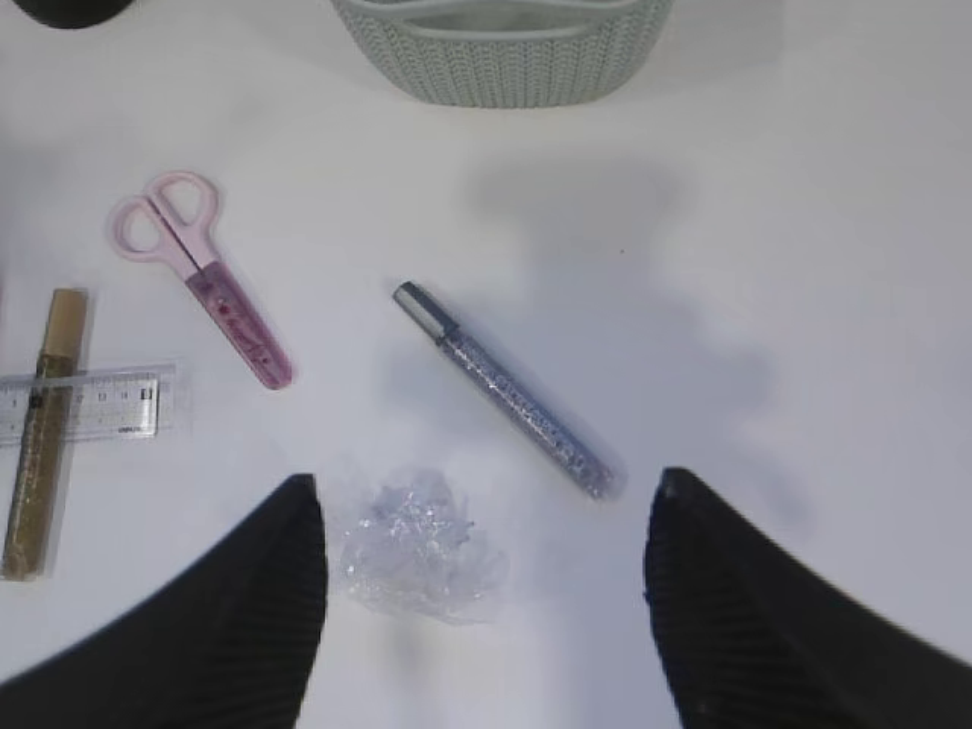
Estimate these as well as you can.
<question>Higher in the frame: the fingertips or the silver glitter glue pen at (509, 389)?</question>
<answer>the silver glitter glue pen at (509, 389)</answer>
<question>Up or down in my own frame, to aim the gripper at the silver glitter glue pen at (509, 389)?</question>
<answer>down</answer>
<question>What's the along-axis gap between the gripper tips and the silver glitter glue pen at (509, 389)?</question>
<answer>18.3 centimeters</answer>
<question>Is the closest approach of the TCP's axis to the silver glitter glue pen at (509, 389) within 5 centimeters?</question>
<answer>no</answer>
